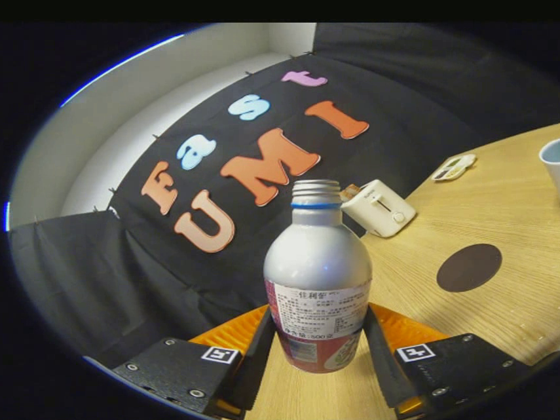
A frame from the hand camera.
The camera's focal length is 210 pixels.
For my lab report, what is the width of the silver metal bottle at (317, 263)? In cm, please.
5.8 cm
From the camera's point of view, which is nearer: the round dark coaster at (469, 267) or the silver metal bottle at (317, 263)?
The silver metal bottle
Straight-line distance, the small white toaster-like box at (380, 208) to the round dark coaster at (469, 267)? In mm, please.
346 mm
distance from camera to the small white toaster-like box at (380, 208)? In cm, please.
55.4 cm
